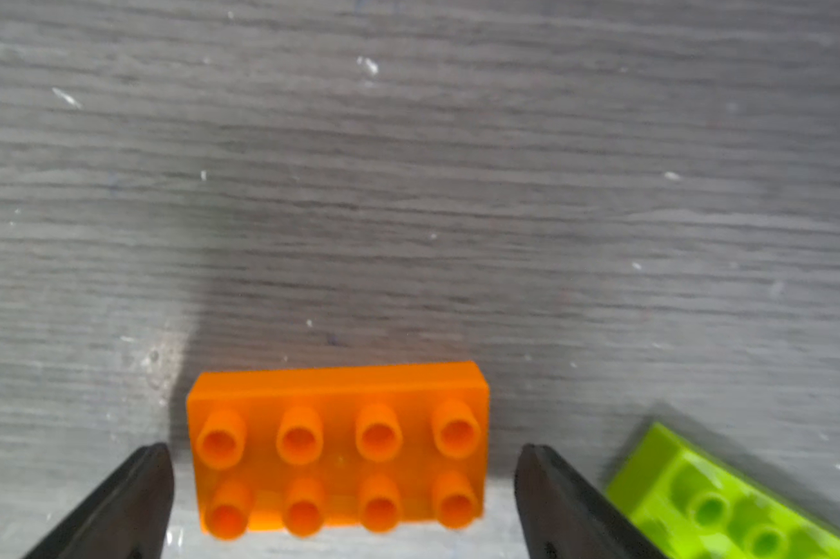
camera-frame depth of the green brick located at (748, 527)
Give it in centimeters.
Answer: 9.3 centimeters
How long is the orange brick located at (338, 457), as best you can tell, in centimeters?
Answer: 5.9 centimeters
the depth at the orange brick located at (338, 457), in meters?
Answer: 0.089 meters
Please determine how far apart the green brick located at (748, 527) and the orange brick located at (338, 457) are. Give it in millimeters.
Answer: 90 millimeters
